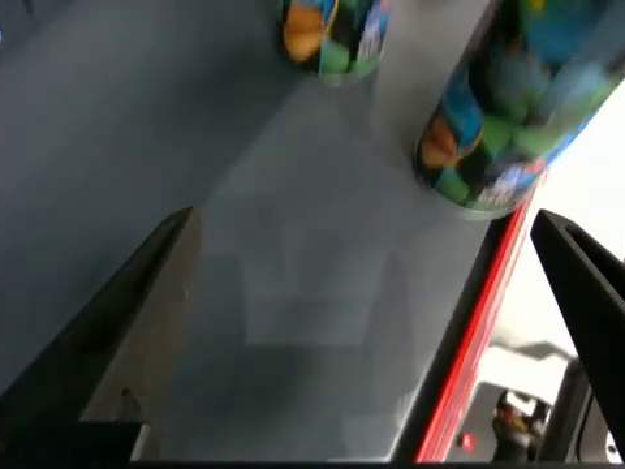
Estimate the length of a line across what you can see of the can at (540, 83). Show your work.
Physical size ≈ 5.4 cm
Edges: (475, 34), (588, 119)
Size in the image = √((588 − 475)² + (119 − 34)²) = 141 px
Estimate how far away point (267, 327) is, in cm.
18.4
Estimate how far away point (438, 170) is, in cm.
21.4
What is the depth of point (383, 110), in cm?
23.5
